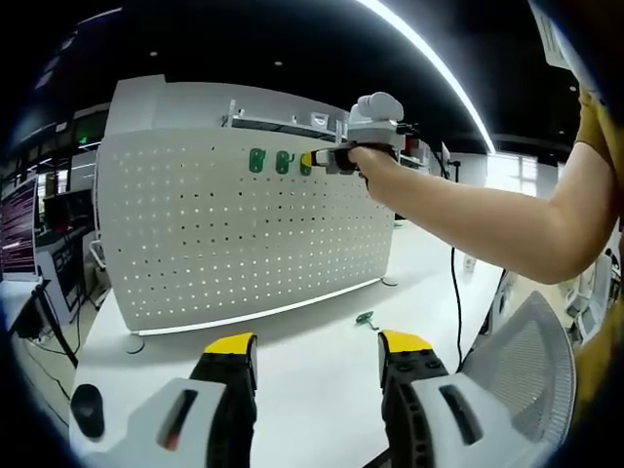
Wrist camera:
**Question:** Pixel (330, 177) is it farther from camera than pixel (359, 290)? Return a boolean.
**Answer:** false

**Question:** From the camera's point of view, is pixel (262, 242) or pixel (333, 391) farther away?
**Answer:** pixel (262, 242)

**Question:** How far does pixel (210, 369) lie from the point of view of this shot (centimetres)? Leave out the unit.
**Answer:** 6.5

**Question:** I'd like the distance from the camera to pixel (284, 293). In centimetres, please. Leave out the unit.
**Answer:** 43.4

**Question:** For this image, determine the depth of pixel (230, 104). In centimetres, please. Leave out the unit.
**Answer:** 176.3

